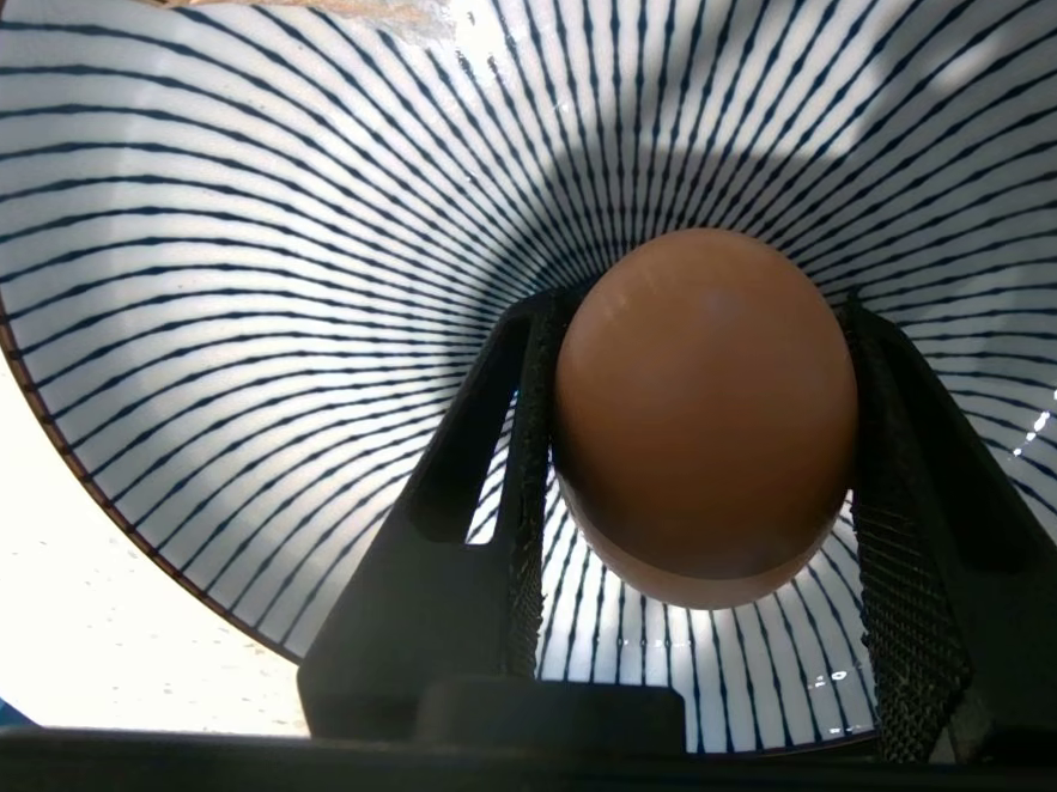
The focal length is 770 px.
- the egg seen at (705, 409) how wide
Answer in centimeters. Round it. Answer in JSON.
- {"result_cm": 4}
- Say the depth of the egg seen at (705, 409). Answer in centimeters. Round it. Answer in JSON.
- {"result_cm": 10}
